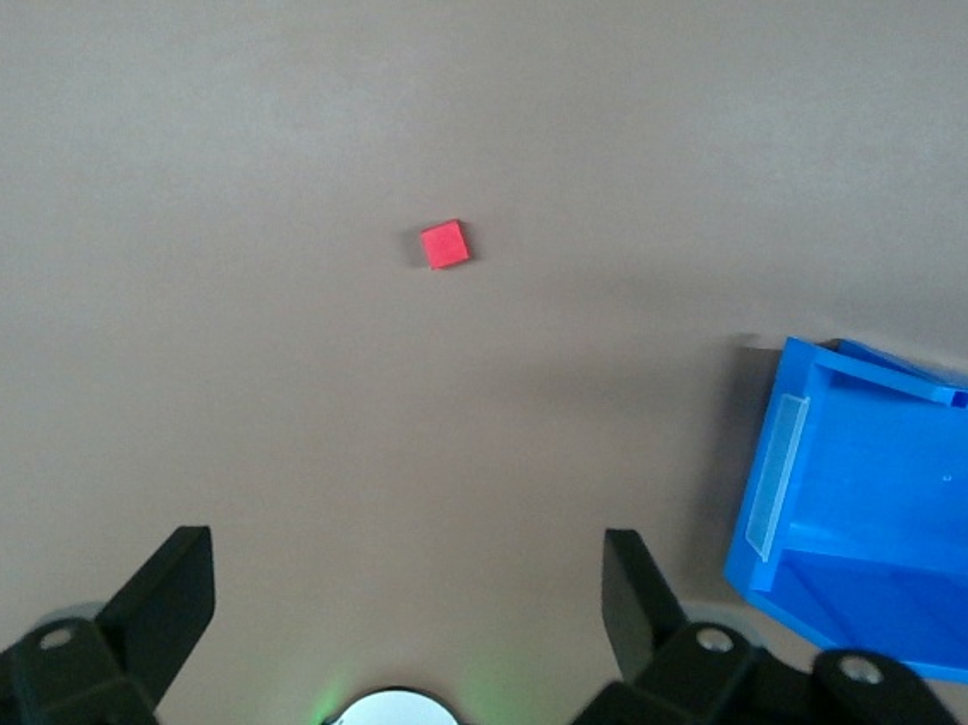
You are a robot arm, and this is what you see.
Q1. Vertically, in the tool's frame, how far is it from the tool tip's line to the red cube at column 443, row 245 (cm)? Say it as you would aloud.
A1. up: nine centimetres

Q2. Tool tip moves 80 centimetres along its heading. Still short of the red cube at column 443, row 245 afterwards?
A2. no

